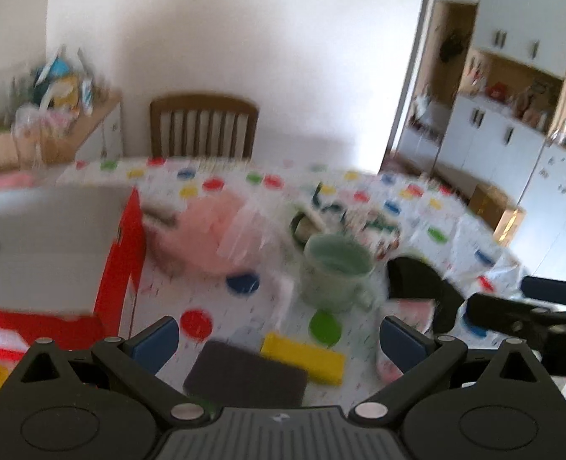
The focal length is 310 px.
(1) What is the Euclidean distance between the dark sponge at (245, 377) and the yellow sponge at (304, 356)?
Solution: About 7.3 cm, straight-line.
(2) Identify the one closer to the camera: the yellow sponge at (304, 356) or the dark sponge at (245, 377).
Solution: It looks like the dark sponge is nearer.
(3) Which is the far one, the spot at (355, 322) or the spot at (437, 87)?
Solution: The spot at (437, 87) is deeper.
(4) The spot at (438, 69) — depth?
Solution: Its depth is about 256.8 cm.
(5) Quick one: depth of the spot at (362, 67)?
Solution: About 124.1 cm.
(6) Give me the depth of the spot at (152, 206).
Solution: Roughly 43.1 cm.
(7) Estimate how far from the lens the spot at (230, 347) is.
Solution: 29.0 cm or so.
